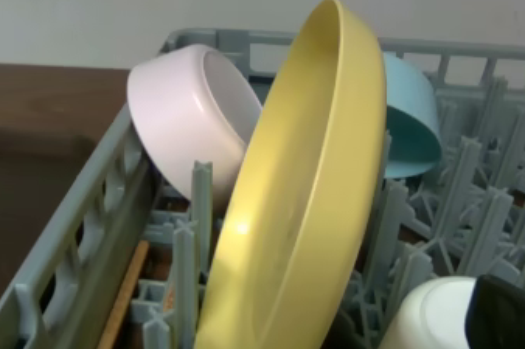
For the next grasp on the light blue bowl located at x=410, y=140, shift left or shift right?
Right

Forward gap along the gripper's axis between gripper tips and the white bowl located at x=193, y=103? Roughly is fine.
Around 22 cm

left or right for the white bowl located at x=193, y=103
Left

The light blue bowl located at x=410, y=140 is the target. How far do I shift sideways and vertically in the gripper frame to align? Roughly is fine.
14 cm to the right, 8 cm down

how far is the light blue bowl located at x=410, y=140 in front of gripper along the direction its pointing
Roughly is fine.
Around 25 cm

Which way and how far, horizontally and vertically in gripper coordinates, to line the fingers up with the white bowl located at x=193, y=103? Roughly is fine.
1 cm to the left, 4 cm down

